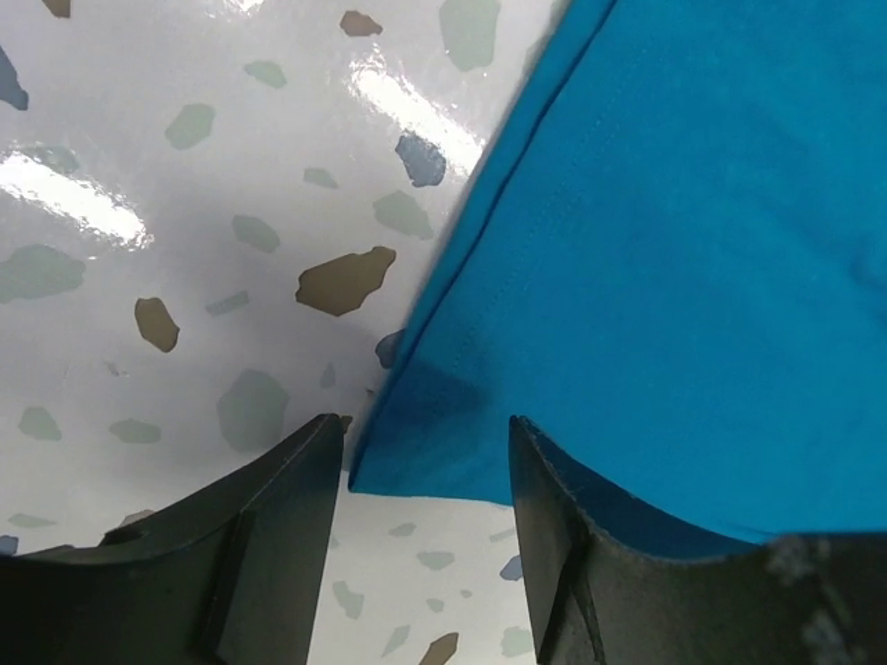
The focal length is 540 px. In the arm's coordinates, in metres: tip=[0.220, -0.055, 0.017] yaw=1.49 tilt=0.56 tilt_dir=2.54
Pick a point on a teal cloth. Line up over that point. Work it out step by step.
Teal cloth: at (657, 284)
Going straight down, the gripper lands at: (414, 411)
Offset right in the image ≈ 0.079 m
Offset up in the image ≈ 0.031 m
Image right, in the arm's axes = (cos(yaw), sin(yaw)) = (cos(1.49), sin(1.49)) = (0.081, 0.997)
Image up, in the arm's axes = (-sin(yaw), cos(yaw)) = (-0.997, 0.081)
Move = offset right × image right + offset up × image up = 0.079 × (0.081, 0.997) + 0.031 × (-0.997, 0.081) = (-0.025, 0.081) m
Goal = tip + move = (0.220, -0.055) + (-0.025, 0.081) = (0.195, 0.026) m
Length of the move = √((-0.025)² + 0.081²) = 0.085 m
Lined up before the move (within 0.02 m)? 0.085 ≥ 0.02, so no
